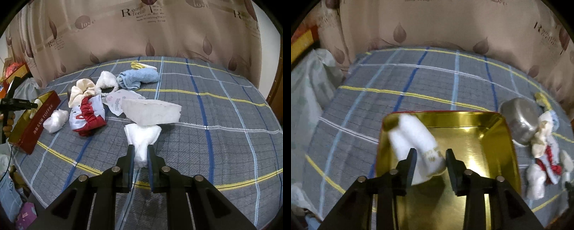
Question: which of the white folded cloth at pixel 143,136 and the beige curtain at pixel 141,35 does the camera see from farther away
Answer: the beige curtain

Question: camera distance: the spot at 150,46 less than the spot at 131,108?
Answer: nope

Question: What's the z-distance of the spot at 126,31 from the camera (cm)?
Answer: 35.6 cm

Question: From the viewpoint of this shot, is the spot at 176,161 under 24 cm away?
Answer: yep

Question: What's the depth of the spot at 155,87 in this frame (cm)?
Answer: 27.8 cm

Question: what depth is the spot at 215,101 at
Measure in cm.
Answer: 21.6 cm

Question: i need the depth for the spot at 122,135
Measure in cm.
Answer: 18.1 cm

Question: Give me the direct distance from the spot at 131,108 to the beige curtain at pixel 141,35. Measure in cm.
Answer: 40.1 cm

